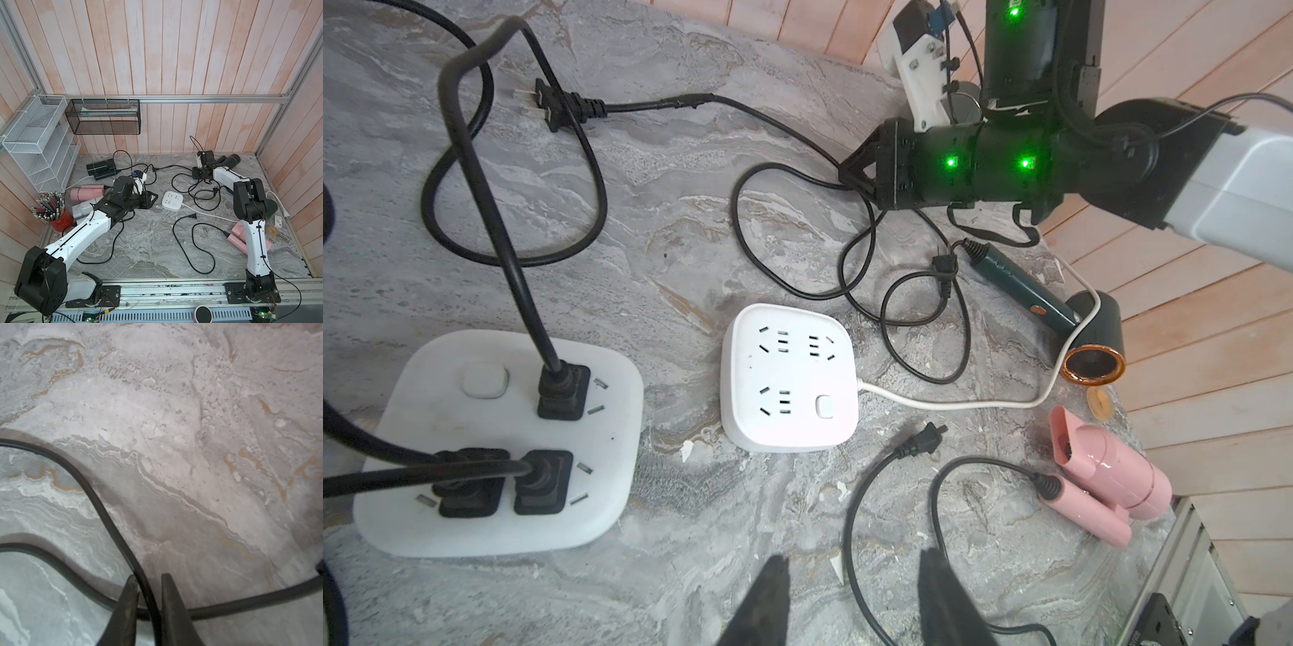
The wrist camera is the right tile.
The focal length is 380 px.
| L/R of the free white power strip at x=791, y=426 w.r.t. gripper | Left |
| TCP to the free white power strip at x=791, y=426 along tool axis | 14.4 centimeters |
